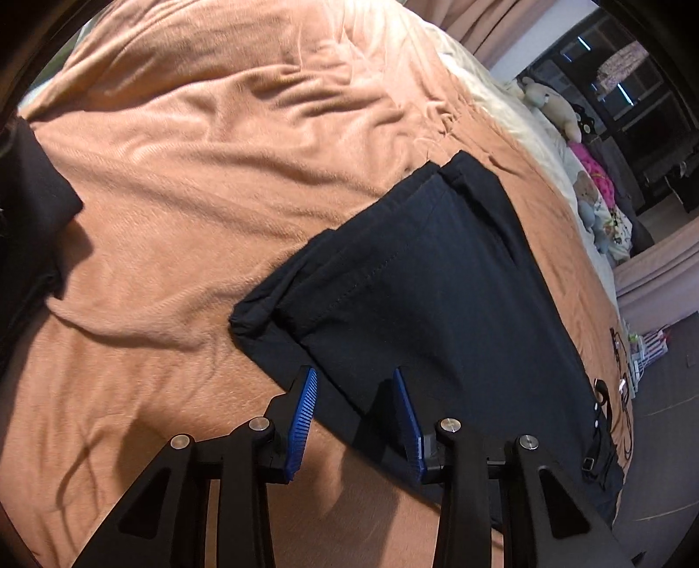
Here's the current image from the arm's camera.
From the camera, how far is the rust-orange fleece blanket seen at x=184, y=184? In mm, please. Approximately 121 millimeters.
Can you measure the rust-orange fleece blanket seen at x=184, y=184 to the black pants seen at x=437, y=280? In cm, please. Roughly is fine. They're about 16 centimeters apart.
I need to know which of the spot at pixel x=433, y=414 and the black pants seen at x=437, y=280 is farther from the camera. I'd go with the black pants seen at x=437, y=280.
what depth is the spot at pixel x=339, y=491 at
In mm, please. Its depth is about 103 millimeters.
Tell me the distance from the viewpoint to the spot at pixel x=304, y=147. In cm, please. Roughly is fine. Its depth is about 17 centimeters.
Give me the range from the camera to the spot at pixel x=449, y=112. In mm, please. Around 322 millimeters.
